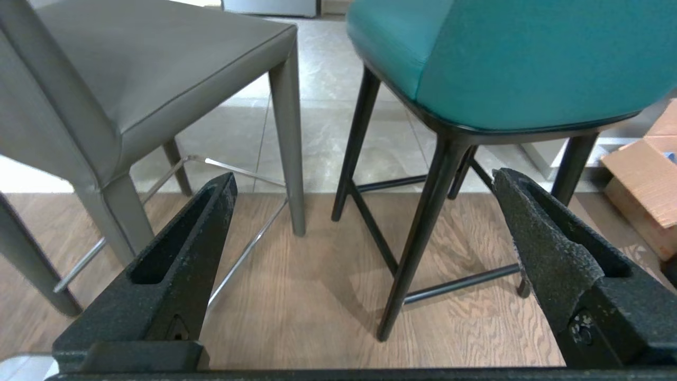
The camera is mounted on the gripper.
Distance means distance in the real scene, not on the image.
The spot at pixel [392, 45] and the spot at pixel [174, 64] sit about 11 inches from each other.
Of the spot at pixel [392, 45] and the spot at pixel [373, 226], the one sitting further away is the spot at pixel [373, 226].
Seen from the camera, of the spot at pixel [151, 73] and the spot at pixel [350, 281] the further one is the spot at pixel [350, 281].
The spot at pixel [174, 64] is at a depth of 17 inches.
The distance from the camera to the spot at pixel [113, 84] comes out to 15 inches.
The distance from the spot at pixel [151, 73] to the spot at pixel [435, 19] is 15 inches.
